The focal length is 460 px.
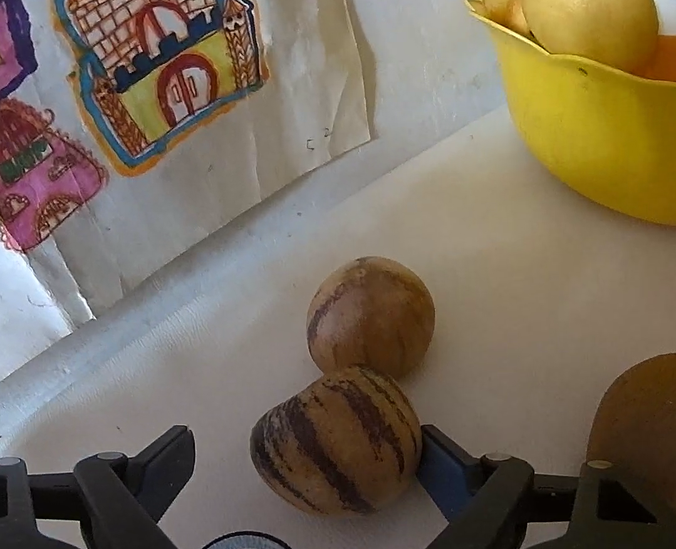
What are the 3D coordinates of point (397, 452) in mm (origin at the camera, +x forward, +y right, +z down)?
(124, 17, 49)

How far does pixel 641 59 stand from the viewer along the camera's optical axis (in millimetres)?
140

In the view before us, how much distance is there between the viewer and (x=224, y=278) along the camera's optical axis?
0.232 metres

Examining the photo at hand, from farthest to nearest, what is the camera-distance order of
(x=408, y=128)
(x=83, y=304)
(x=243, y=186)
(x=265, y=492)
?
(x=408, y=128)
(x=243, y=186)
(x=83, y=304)
(x=265, y=492)

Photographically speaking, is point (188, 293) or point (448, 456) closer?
point (448, 456)

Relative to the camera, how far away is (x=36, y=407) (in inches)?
7.60

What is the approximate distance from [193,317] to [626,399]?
7.43 inches

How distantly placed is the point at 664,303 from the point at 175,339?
23.0cm

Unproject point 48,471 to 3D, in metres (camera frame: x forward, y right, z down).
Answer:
(0.170, -0.131, 0.087)

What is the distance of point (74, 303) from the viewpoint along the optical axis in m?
0.178

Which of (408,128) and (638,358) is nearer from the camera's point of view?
(638,358)

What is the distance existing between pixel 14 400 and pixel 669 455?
266 mm

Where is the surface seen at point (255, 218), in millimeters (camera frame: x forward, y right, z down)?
(233, -41, -29)

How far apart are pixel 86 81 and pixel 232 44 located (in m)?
0.063

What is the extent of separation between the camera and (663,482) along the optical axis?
9.7 centimetres

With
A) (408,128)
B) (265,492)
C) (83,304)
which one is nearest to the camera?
(265,492)

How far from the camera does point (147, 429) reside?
0.181m

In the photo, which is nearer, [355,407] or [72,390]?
[355,407]

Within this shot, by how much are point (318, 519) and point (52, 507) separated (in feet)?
0.320

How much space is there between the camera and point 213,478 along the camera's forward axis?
161 millimetres

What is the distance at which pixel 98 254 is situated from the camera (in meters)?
0.178

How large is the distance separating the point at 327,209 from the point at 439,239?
0.212ft

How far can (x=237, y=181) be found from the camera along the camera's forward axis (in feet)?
0.699
